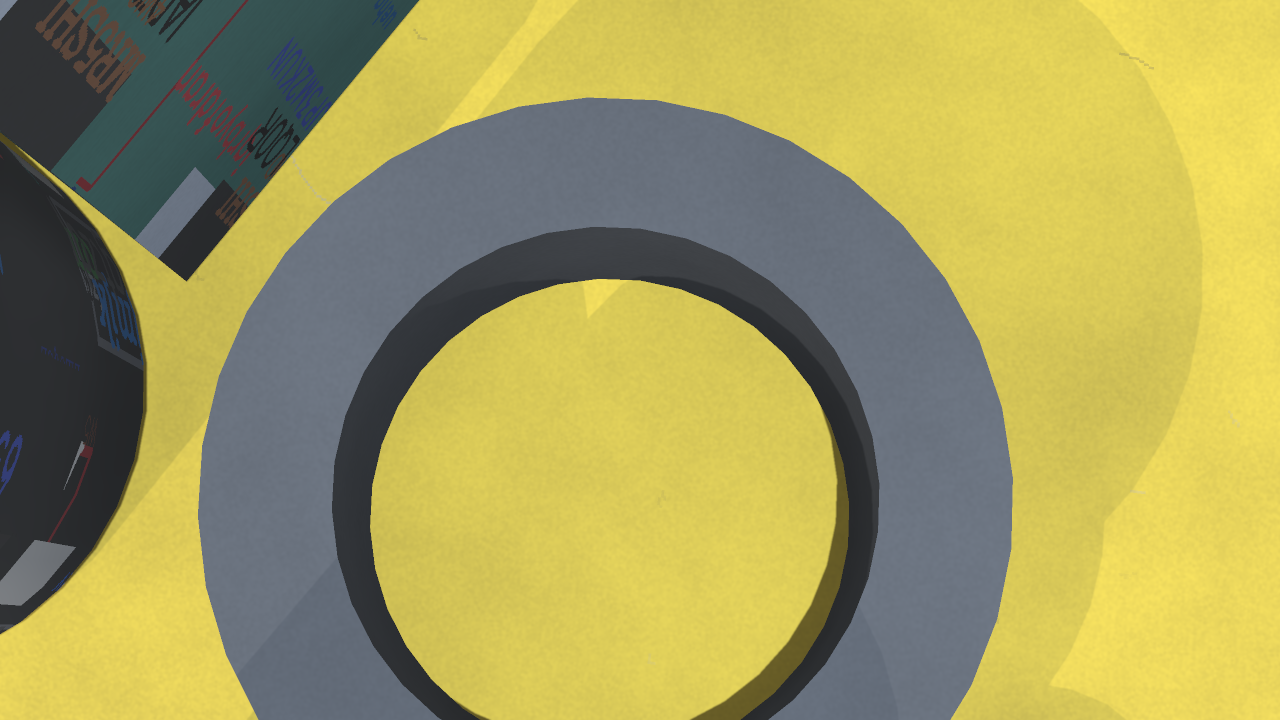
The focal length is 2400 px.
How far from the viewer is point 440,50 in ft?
1.279

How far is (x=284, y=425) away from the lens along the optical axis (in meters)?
0.334

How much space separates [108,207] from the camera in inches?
12.78

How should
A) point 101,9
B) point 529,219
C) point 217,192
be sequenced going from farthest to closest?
1. point 217,192
2. point 529,219
3. point 101,9

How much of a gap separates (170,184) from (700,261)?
77 millimetres

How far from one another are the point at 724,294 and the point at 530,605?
0.190 feet

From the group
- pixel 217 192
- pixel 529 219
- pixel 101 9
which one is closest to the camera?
pixel 101 9

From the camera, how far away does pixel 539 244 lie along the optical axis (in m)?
0.345

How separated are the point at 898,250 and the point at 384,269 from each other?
0.237ft

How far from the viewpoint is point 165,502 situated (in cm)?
38.1

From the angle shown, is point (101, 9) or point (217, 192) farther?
point (217, 192)

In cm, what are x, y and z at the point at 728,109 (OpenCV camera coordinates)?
(1.4, -4.1, 38.9)

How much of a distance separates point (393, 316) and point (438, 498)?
53 mm

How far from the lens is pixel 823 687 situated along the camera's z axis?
0.330 meters

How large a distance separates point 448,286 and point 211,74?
45 millimetres

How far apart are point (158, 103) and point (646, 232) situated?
2.78 inches

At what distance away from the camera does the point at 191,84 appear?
32.0cm

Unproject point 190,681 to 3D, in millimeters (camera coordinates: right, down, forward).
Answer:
(-71, 51, 378)

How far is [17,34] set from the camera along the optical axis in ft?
0.846

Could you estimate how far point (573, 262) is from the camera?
1.201 feet

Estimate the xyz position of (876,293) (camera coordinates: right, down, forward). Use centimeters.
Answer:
(3.3, -0.9, 33.7)

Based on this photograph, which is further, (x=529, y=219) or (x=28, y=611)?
(x=28, y=611)

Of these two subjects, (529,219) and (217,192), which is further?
(217,192)
